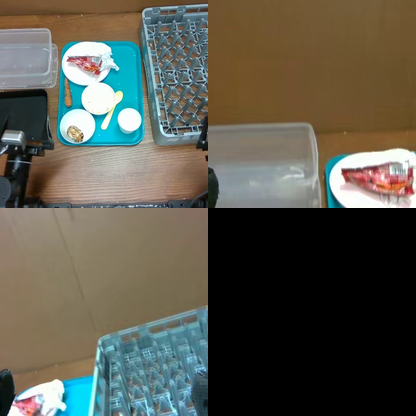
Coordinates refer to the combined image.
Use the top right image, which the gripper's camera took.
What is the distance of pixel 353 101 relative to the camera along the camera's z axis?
652 mm

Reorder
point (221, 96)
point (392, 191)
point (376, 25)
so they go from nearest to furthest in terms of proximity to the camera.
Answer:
1. point (392, 191)
2. point (376, 25)
3. point (221, 96)

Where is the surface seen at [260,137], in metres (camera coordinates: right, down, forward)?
(-0.105, 0.070, 0.505)

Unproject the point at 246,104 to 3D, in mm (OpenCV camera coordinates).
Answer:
(-174, 1, 647)

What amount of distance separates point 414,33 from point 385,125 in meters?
0.27

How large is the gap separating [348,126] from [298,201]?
0.980 ft

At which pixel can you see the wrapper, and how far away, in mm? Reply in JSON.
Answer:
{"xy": [382, 177], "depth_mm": 433}

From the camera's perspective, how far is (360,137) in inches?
25.67

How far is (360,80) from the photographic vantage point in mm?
629

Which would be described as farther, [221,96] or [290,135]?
[221,96]

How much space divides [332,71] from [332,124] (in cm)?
15.6

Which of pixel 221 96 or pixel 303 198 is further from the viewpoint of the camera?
pixel 221 96

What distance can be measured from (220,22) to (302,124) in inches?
12.37

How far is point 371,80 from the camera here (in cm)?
63.0

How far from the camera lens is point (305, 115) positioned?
0.66m

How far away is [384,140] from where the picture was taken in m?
0.63

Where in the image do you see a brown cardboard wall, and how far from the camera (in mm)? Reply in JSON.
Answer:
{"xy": [317, 47], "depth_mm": 590}

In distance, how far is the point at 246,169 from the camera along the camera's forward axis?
0.52 metres

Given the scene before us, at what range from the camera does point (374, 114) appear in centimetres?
67.0
